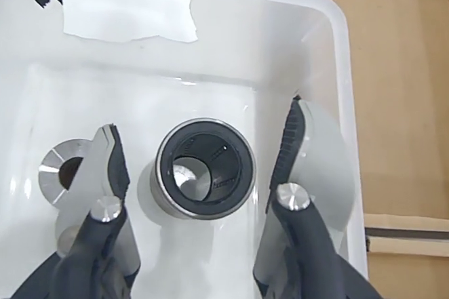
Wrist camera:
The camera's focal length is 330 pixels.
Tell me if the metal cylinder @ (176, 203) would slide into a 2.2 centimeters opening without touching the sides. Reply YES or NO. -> NO
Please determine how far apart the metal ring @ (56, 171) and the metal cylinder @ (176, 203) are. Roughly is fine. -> approx. 7 centimeters
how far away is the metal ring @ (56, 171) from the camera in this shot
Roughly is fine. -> approx. 17 centimeters
